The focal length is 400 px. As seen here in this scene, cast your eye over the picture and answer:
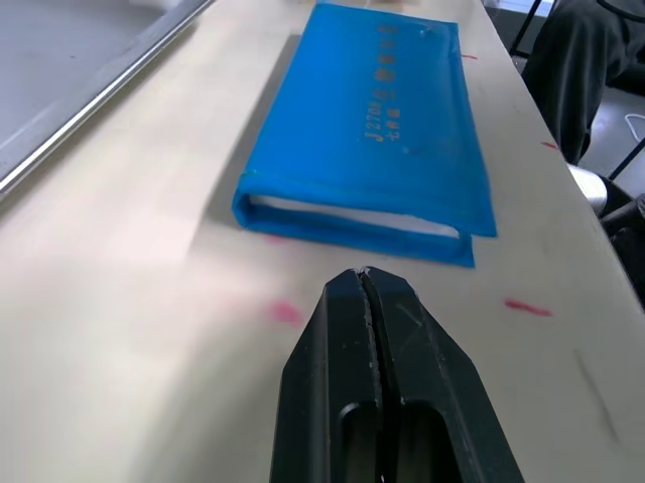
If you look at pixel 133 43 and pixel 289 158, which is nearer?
pixel 289 158

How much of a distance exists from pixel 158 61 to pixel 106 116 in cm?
5.8

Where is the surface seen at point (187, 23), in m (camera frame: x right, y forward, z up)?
(-0.080, 0.231, 0.129)

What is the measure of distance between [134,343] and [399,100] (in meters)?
0.136

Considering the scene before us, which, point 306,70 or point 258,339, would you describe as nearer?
point 258,339

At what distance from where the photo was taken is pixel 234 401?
4.05 inches

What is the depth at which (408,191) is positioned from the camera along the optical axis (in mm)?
127

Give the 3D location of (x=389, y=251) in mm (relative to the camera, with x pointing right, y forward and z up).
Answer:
(23, 135, -3)

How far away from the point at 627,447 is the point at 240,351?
4.32 inches

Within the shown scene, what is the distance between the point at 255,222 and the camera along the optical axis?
13.7 centimetres

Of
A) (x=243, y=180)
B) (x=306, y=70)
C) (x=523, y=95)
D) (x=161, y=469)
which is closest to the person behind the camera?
(x=161, y=469)

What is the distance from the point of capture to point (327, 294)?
3.05 inches

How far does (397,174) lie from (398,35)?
4.60 inches

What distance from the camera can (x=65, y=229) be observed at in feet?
0.440

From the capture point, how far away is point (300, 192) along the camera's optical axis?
12.2cm

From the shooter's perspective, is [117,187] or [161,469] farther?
[117,187]

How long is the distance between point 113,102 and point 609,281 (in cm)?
22.5

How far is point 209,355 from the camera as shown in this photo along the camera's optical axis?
0.111 metres

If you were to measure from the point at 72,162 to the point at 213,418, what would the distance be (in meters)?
0.118

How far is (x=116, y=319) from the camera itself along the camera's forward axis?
0.117 metres

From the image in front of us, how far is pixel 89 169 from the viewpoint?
15.4cm

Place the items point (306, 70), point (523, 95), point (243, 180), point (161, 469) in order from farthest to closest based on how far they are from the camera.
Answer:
point (523, 95), point (306, 70), point (243, 180), point (161, 469)

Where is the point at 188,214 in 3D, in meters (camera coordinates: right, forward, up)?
(-0.049, 0.146, 0.010)
